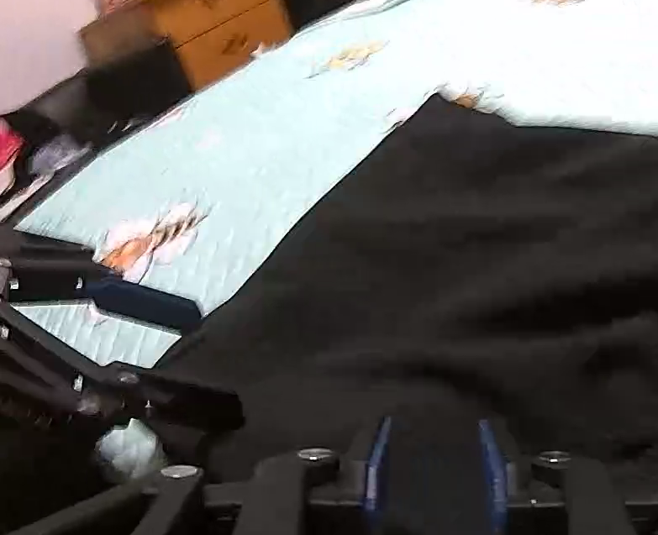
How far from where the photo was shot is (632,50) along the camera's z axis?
40.0cm

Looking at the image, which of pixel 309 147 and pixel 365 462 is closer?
pixel 365 462

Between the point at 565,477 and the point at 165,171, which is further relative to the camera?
the point at 165,171

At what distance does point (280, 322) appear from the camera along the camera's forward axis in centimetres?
24.7

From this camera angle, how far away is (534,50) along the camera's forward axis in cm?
46.2

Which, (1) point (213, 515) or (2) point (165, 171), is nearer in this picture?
(1) point (213, 515)

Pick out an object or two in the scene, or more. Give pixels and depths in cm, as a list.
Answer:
- desk [236, 0]: 166.6 cm

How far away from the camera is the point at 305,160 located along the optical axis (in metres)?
0.441

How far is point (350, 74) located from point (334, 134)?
0.446 ft

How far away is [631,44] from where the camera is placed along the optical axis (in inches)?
16.14

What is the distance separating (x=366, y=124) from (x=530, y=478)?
0.390m

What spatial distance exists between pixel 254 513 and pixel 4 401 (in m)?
0.127

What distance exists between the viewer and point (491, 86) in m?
0.430

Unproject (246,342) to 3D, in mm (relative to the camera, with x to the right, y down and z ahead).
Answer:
(-33, 29, 247)

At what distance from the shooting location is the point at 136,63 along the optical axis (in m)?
1.477

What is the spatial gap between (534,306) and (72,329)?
0.292 meters

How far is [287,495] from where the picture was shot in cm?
8.0

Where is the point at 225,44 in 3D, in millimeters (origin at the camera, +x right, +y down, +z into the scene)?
(-307, -623, 1677)
